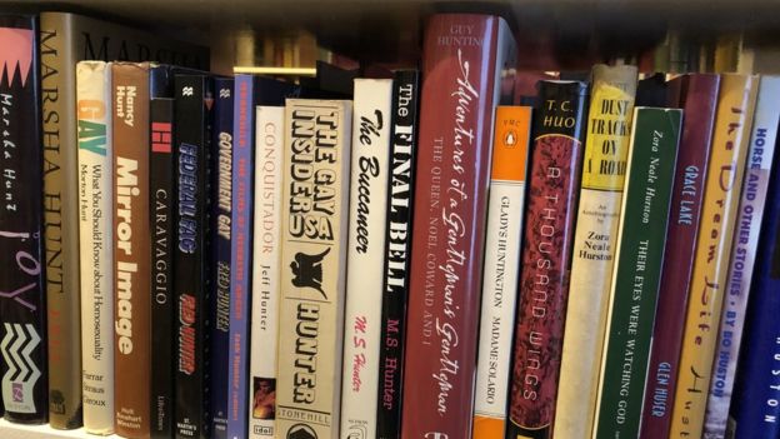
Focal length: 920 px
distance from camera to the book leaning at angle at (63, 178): 523mm.
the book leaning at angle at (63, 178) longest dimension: 235mm.
